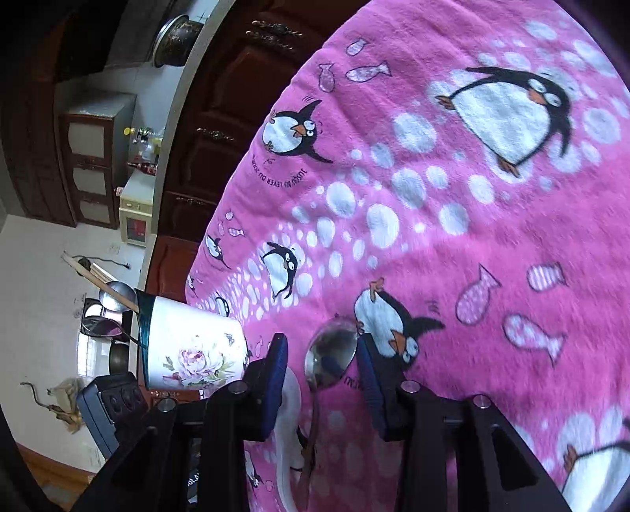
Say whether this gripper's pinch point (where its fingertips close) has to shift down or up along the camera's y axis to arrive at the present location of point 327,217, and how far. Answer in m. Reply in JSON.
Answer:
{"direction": "up", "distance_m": 0.076}

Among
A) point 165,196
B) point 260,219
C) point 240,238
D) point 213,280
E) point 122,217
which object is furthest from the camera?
point 122,217

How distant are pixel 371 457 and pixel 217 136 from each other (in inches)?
37.73

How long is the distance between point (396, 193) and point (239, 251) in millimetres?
186

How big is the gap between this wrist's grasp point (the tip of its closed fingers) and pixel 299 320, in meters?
0.044

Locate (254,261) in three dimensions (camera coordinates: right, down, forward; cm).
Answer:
(-6.3, -1.8, 23.6)

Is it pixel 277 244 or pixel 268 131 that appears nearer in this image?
pixel 268 131

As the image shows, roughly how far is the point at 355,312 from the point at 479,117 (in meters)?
0.114

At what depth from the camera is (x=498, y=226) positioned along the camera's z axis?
6.9 cm

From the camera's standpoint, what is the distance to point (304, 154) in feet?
0.467

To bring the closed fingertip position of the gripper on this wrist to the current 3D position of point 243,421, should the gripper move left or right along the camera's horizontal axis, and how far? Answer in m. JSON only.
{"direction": "left", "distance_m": 0.026}

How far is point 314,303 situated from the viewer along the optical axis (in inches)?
6.32

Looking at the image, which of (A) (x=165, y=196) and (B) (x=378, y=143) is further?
(A) (x=165, y=196)

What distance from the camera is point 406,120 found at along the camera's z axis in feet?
0.303

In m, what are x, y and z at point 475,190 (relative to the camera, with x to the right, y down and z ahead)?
(0.062, -0.035, 0.076)

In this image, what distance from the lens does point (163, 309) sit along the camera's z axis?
8.93 inches

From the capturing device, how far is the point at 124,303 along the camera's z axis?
198 millimetres

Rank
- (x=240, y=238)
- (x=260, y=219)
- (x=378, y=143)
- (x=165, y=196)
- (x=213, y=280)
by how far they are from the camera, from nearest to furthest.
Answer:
1. (x=378, y=143)
2. (x=260, y=219)
3. (x=240, y=238)
4. (x=213, y=280)
5. (x=165, y=196)

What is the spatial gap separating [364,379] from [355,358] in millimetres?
21

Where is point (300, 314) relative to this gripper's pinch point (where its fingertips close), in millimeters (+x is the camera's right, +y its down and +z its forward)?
(-13, -12, 42)

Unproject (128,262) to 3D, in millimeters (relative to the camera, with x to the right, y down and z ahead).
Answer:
(-1454, -132, 1458)

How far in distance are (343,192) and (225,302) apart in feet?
0.877

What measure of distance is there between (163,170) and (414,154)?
105.6 cm

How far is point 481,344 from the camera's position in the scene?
69 millimetres

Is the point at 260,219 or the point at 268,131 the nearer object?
the point at 268,131

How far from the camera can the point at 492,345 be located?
65 mm

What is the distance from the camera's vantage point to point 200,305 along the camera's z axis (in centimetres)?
41.5
